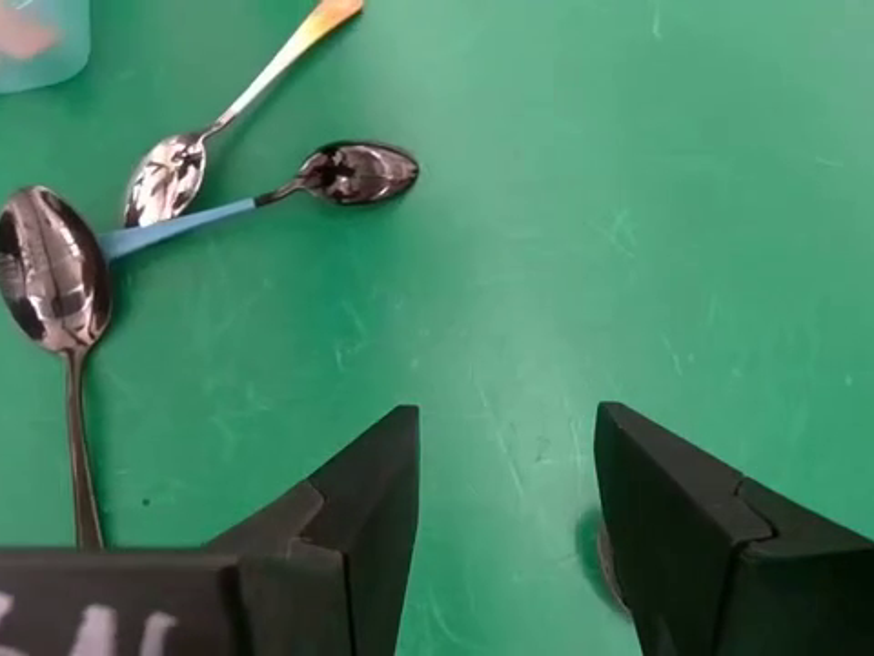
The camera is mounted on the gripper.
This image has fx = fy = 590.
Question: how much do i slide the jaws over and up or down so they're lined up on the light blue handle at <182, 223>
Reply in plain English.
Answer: Needs 12.6 centimeters to the left and 0.8 centimeters up to point at the light blue handle at <182, 223>.

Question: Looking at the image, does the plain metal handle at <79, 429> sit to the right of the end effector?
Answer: no

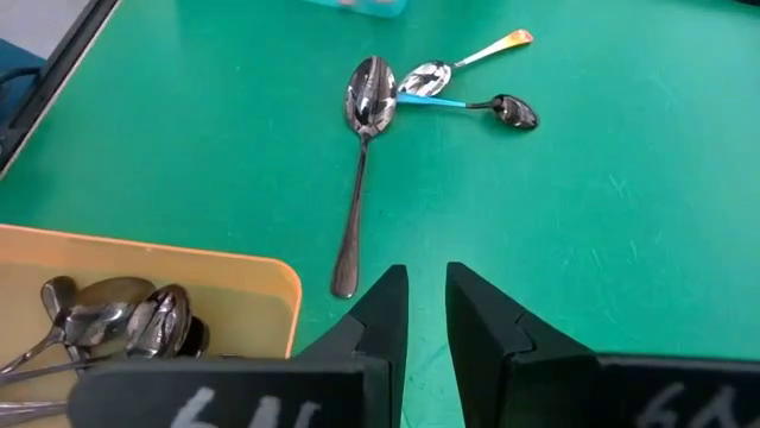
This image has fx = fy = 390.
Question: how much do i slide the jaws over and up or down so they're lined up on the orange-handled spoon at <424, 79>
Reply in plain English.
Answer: Needs 2.7 centimeters to the right and 4.8 centimeters up to point at the orange-handled spoon at <424, 79>.

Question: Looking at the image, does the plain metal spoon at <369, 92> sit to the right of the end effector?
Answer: no

